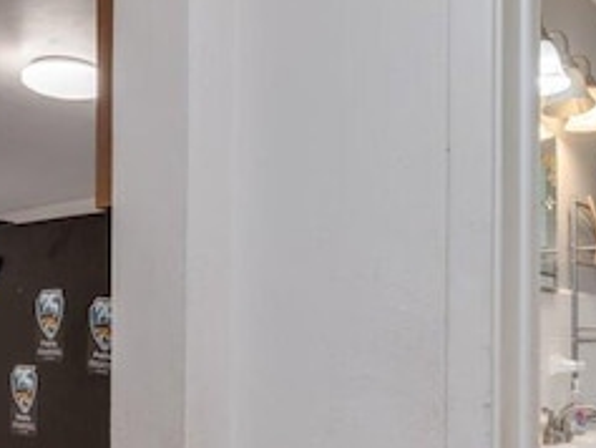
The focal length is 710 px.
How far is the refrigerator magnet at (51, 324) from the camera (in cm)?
130.1
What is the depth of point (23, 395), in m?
1.346
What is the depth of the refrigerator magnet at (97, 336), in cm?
121.1
